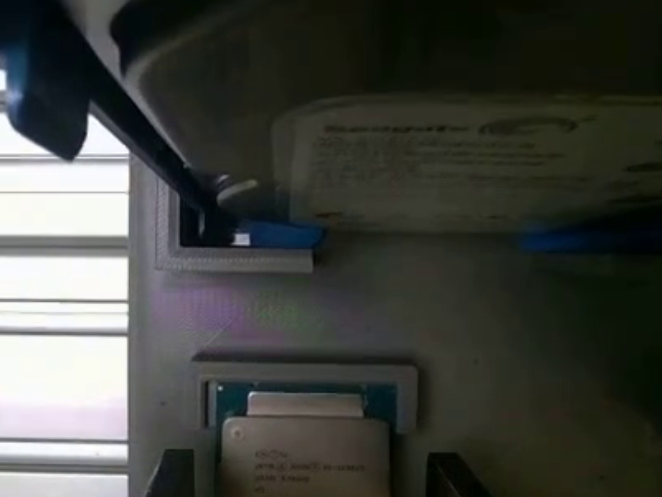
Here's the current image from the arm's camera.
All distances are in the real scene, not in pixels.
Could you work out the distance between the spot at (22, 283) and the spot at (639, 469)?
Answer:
Around 17.4 cm.
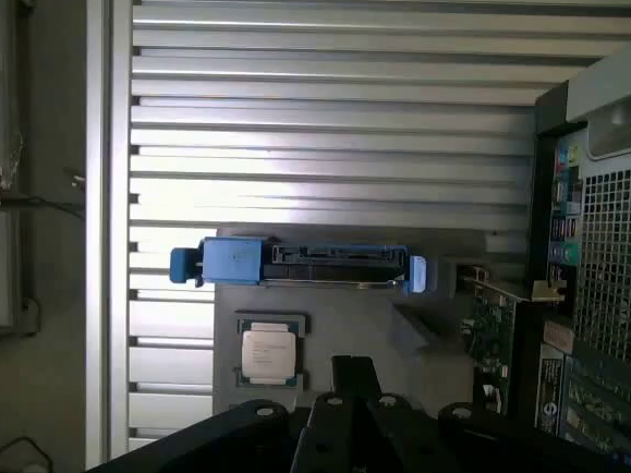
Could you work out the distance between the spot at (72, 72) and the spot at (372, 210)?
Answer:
Around 114.2 cm.
